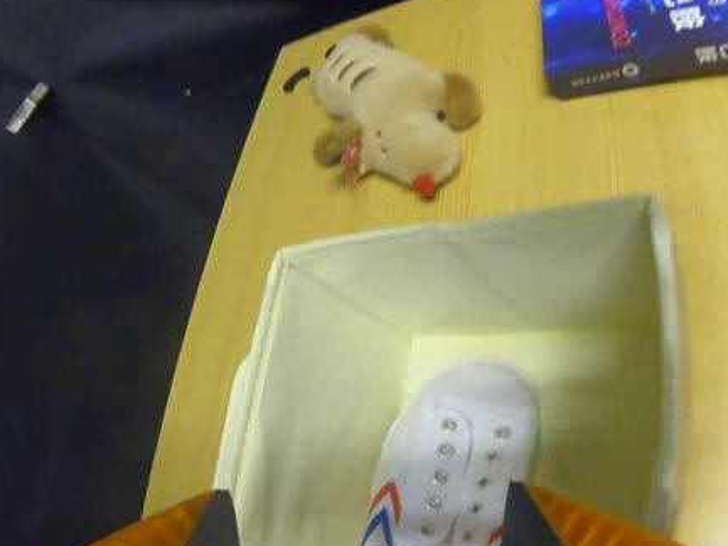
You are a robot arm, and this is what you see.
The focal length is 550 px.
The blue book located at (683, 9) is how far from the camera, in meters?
0.338 m
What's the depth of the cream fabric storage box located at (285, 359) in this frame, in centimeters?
28.0 cm
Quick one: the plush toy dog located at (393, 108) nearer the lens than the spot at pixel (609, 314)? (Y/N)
N
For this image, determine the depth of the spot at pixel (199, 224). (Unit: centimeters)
103.2 cm
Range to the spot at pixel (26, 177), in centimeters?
81.1 cm
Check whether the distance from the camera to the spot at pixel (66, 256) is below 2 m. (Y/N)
Y
